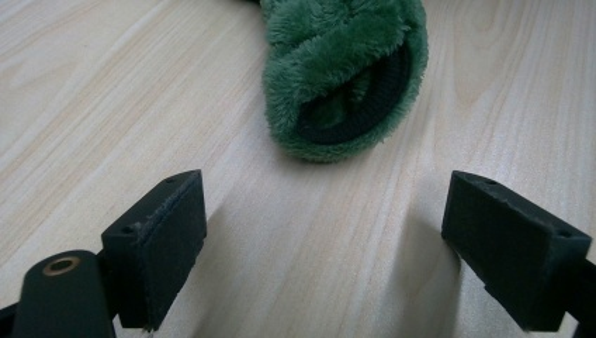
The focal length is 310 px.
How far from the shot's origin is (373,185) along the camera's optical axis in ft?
0.37

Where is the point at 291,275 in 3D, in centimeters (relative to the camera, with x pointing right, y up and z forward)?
(-0.2, -3.4, 9.8)

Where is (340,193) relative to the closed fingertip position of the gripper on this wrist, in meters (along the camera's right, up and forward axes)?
(0.006, -0.001, -0.002)

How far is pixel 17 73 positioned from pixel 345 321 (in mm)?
173

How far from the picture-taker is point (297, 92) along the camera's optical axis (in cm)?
10.0

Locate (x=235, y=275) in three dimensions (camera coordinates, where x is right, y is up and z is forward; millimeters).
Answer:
(-20, -34, 98)

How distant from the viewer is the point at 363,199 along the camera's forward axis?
0.11m

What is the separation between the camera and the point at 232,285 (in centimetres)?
9.6

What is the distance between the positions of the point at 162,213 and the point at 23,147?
9.7 centimetres

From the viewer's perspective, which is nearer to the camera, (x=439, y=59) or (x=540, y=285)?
(x=540, y=285)

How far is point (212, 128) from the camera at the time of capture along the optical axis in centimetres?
12.4

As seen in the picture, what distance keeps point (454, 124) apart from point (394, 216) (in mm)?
50

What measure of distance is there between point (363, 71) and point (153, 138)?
0.277 feet

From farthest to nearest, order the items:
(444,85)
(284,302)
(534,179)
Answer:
(444,85) → (534,179) → (284,302)

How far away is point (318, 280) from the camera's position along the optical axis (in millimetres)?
97

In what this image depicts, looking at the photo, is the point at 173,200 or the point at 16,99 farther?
the point at 16,99

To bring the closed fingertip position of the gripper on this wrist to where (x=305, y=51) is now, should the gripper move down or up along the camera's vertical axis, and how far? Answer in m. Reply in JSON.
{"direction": "up", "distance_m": 0.046}

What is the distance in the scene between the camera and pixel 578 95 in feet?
0.44

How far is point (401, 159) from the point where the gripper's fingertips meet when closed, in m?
0.03

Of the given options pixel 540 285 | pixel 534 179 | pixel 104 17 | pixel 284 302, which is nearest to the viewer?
pixel 540 285

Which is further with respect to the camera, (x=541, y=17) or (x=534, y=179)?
(x=541, y=17)

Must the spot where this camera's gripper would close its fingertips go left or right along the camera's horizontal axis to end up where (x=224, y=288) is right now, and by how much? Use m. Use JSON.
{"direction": "left", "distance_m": 0.033}

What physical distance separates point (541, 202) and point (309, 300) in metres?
0.09

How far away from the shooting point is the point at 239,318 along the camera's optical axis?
3.61 inches

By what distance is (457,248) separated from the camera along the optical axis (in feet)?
0.30

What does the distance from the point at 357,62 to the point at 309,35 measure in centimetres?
2.1

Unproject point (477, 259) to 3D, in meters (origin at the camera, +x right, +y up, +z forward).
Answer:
(0.047, -0.024, 0.079)
